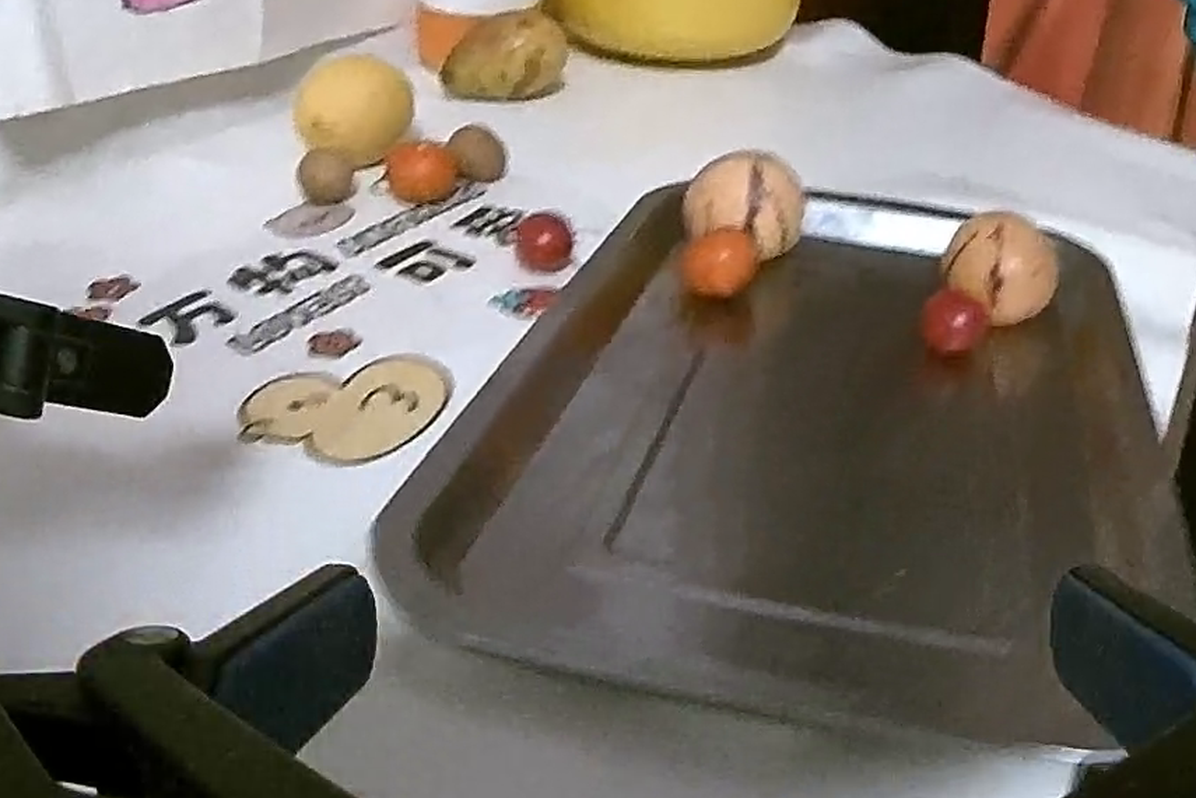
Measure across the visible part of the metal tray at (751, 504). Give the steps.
Actual size ≈ 21.2 cm
Edge pixels: (470, 403), (1179, 512)
Apparent size = sqrt((1179 - 470)^2 + (512 - 403)^2) = 717 px
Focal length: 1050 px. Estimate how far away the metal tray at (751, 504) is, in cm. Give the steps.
Depth = focal length * actual size / apparent size = 1050 * 21.2 / 717 = 31.0 cm
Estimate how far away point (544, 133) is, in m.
0.554
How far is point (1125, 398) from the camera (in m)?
0.330
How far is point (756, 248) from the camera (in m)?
0.399
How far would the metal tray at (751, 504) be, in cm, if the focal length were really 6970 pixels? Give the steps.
Depth = focal length * actual size / apparent size = 6970 * 21.2 / 717 = 206.1 cm
